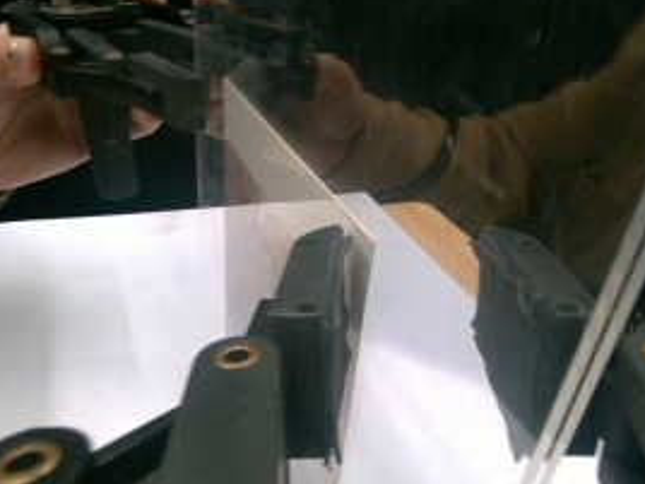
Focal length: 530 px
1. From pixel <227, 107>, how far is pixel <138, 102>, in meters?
0.056 m.
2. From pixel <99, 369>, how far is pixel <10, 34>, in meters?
0.236 m.
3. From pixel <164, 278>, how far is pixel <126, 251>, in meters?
0.063 m.
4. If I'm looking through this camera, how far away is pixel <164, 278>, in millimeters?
504 mm.
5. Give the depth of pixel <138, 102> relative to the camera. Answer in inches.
9.4 in.
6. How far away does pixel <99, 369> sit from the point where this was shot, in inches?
15.7 in.
